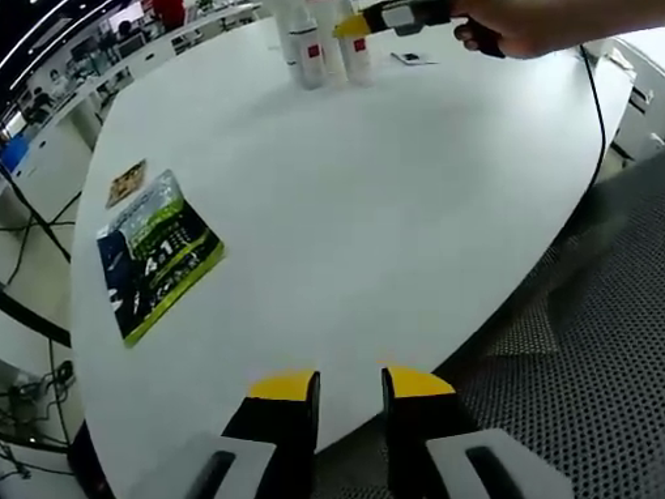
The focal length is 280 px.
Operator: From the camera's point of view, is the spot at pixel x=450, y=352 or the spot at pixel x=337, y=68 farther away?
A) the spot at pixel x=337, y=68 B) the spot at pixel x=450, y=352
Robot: A)
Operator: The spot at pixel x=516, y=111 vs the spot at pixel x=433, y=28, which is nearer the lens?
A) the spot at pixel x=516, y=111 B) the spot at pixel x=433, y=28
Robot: A)
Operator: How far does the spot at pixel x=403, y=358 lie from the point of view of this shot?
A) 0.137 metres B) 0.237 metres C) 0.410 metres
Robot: A)
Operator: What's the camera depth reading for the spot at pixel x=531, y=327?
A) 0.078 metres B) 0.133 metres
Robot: B)
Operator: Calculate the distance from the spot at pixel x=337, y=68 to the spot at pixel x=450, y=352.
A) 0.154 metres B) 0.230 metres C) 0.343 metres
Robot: C)
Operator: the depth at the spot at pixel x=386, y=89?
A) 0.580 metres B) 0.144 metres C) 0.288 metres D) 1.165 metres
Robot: C)
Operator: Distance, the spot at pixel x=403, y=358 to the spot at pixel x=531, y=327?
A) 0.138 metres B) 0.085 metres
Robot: B)
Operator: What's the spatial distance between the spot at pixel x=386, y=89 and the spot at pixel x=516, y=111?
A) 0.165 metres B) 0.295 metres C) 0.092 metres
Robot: A)
